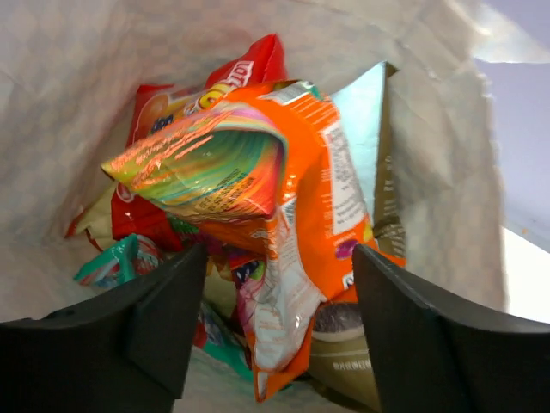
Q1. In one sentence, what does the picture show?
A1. Two dark gripper fingers reach toward a pile of bright, crumpled packets lying in a whitish bag.

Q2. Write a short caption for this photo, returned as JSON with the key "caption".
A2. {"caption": "Crumpled, colourful wrappers inside a pale bag"}

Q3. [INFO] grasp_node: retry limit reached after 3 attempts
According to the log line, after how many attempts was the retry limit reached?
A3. 3 attempts

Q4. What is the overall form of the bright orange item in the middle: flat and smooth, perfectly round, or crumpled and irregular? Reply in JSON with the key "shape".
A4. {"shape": "crumpled and irregular"}

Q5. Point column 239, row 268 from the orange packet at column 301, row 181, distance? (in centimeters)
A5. 5.4

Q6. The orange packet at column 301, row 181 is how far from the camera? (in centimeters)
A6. 14.3

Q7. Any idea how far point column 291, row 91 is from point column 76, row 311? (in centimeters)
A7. 13.1

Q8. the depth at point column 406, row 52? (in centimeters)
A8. 21.3

